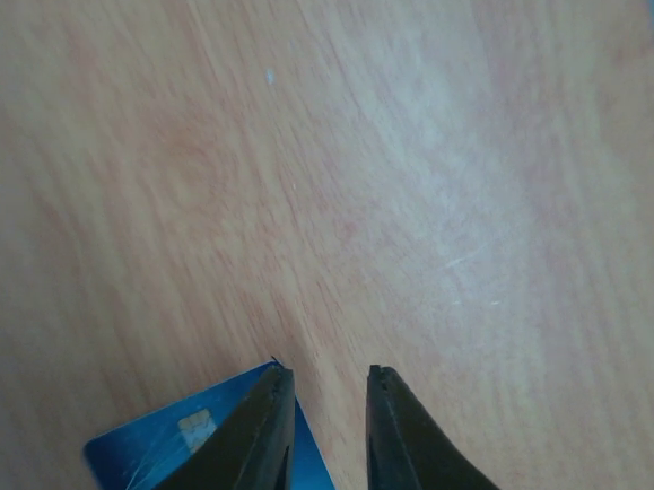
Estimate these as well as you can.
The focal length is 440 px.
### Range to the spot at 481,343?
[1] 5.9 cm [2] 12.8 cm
2

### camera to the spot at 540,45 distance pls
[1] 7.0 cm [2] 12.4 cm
2

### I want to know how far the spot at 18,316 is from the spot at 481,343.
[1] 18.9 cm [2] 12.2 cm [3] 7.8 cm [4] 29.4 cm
2

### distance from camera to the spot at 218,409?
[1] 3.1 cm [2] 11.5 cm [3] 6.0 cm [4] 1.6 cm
2

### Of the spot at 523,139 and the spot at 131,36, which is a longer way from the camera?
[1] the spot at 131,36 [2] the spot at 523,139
2

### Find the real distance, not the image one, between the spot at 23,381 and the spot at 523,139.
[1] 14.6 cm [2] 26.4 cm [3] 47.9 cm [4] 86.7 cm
1

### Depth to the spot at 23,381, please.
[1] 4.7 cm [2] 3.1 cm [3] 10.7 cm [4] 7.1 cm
3

